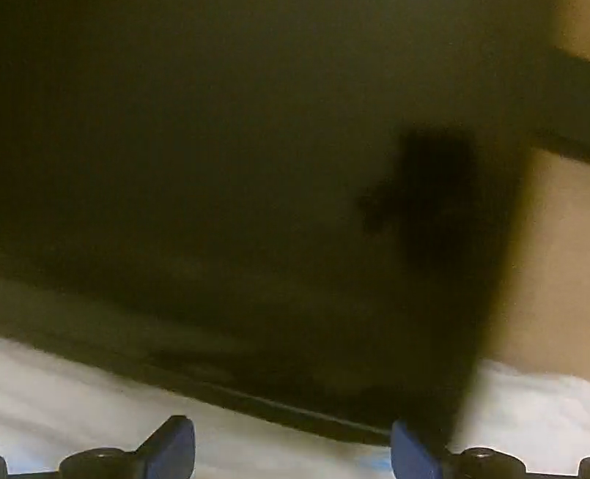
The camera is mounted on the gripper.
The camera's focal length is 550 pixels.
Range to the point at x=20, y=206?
33.5 centimetres
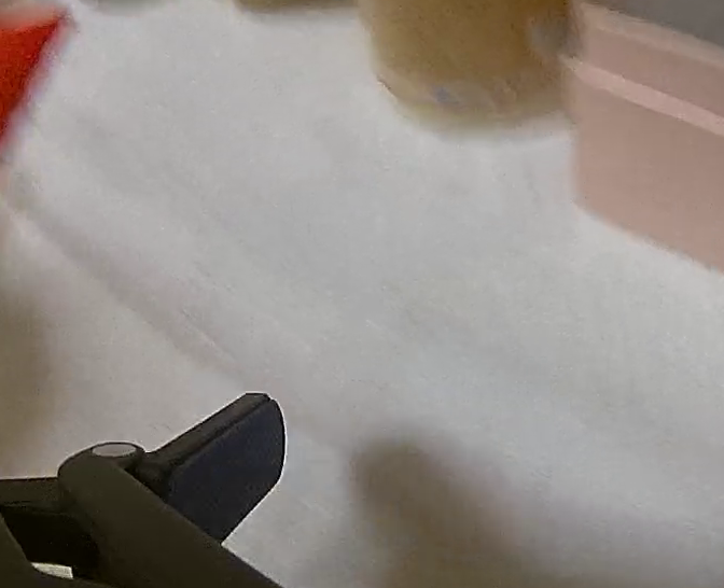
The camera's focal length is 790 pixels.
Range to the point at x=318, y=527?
17.5 centimetres
